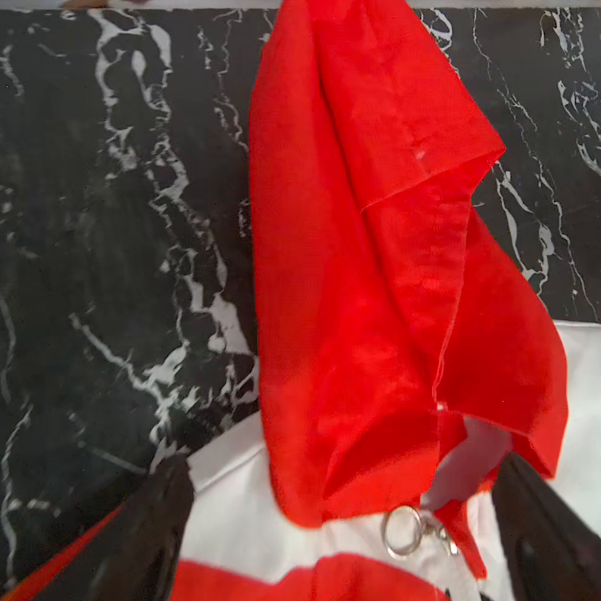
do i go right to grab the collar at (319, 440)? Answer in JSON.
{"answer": false}
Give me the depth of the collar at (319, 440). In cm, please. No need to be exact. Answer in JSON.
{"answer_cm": 18}
